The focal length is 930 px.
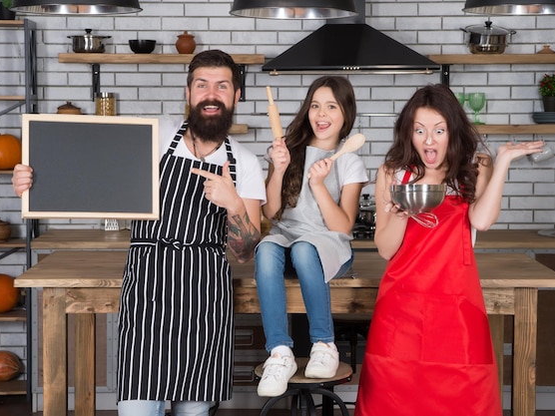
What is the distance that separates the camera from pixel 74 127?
310 centimetres

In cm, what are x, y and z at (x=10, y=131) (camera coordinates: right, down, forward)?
(-166, -48, 581)

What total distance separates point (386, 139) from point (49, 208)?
128 inches

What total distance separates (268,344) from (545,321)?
2651mm

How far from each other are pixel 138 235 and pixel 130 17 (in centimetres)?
302

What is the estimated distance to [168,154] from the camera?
3.18 m

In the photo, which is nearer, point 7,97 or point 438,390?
point 438,390

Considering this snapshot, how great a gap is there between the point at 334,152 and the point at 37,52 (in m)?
3.08

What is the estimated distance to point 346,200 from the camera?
10.9 feet

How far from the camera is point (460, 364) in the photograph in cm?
298

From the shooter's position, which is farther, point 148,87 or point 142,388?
point 148,87

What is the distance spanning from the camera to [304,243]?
3.14 metres

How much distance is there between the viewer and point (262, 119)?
5914 mm

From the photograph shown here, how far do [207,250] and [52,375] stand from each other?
79cm

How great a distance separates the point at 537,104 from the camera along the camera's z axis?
5.93 m

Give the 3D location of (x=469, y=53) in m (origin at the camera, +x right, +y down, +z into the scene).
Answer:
(1.21, -0.98, 5.89)

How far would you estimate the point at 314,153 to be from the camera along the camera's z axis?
3381 millimetres

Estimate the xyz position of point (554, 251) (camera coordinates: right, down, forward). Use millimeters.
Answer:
(1574, 250, 5300)

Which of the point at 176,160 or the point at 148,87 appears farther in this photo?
the point at 148,87

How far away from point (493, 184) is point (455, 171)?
137 mm

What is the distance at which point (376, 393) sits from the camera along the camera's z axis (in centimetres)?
306
